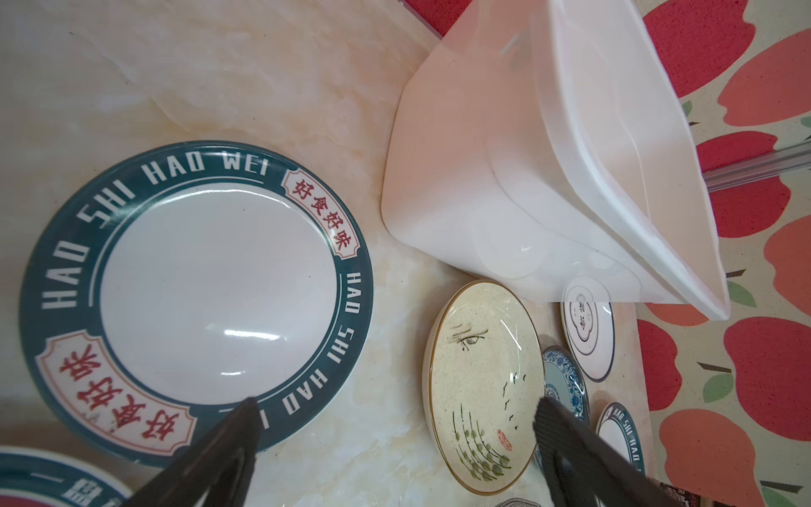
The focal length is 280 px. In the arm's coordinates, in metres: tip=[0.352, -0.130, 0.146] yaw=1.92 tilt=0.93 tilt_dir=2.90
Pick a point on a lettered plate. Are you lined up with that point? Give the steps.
Lettered plate: pixel (197, 285)
Spot straight below the gripper: (289, 369)
Error right in the image ≈ -0.059 m
Error up in the image ≈ 0.049 m
Image right, in the arm's axes = (cos(yaw), sin(yaw)) = (cos(1.92), sin(1.92)) = (-0.342, 0.940)
Image up, in the arm's axes = (-sin(yaw), cos(yaw)) = (-0.940, -0.342)
Move = error right × image right + error up × image up = -0.059 × (-0.342, 0.940) + 0.049 × (-0.940, -0.342) = (-0.026, -0.072) m
Goal = tip + move = (0.352, -0.130) + (-0.026, -0.072) = (0.326, -0.202) m
Distance to move = √((-0.026)² + (-0.072)²) = 0.077 m
Lined up (within 0.02 m)? 0.077 ≥ 0.02, so no
